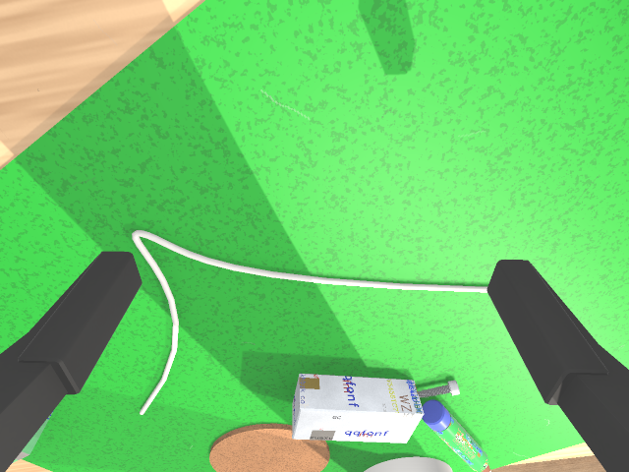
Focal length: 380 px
The camera sees the bolt @ x=440, y=389 at a depth of 0.258 m.
Measured from the camera, the coaster @ x=267, y=450 is 0.300 m away.
The Euclidean distance from the coaster @ x=267, y=450 to the surface at x=230, y=321 measures 0.147 m.
The z-distance from the camera to the marker @ x=454, y=436 is 0.273 m.
In camera coordinates, the box @ x=355, y=409 has a depth of 0.234 m.
By my estimate, the surface at x=230, y=321 is 0.217 m from the camera.
